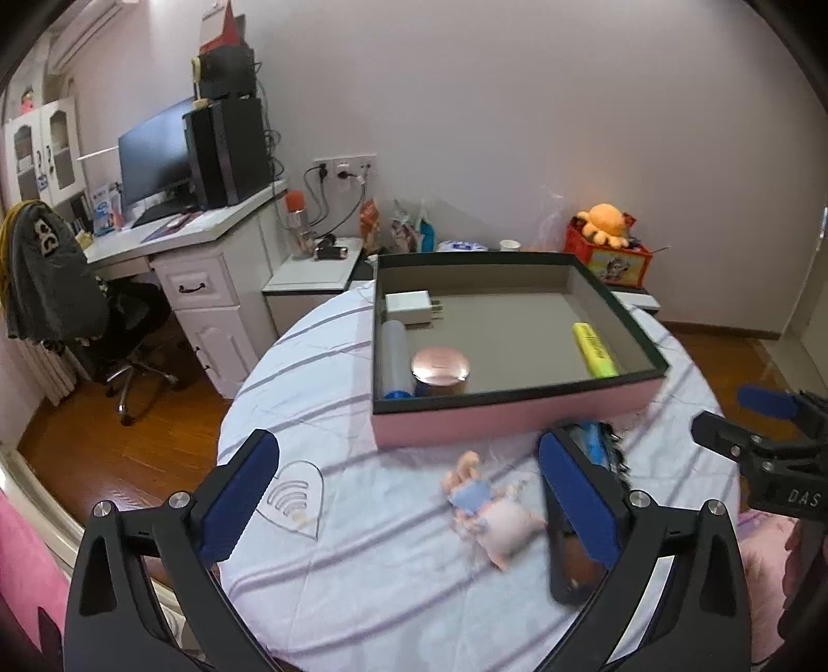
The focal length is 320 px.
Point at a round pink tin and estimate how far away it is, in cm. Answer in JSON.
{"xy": [441, 365], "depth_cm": 24.9}
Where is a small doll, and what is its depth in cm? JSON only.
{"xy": [487, 512], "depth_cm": 18.1}
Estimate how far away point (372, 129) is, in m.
0.98
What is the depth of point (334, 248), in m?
1.10
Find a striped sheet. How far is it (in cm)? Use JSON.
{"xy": [394, 584], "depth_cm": 16.5}
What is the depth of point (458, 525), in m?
0.20
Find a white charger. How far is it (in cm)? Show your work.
Position in the image: (409, 308)
Edges: (409, 292), (411, 326)
Size in the image = √((411 − 409)² + (326 − 292)²) = 34 px
True size ≈ 4.1 cm
Depth = focal length × true size / size in the image = 320 × 4.1 / 34 = 38.6 cm
